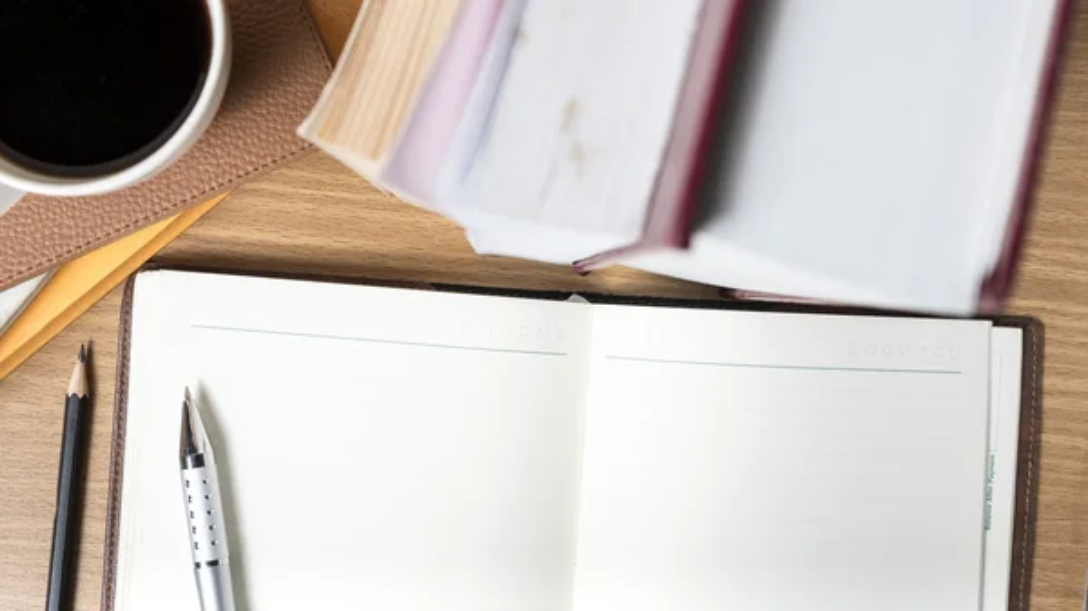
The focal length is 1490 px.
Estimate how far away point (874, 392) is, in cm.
52.9
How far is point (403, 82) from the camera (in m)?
0.466
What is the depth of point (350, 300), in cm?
52.7
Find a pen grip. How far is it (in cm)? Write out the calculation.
Position in the image: (205, 514)
Endpoints: (200, 466), (211, 561)
Apparent span = sqrt((211 - 200)**2 + (561 - 466)**2) = 96 px
Actual span ~ 3.3 cm
Depth = focal length * actual span / apparent span = 1490 * 3.3 / 96 = 51.2 cm
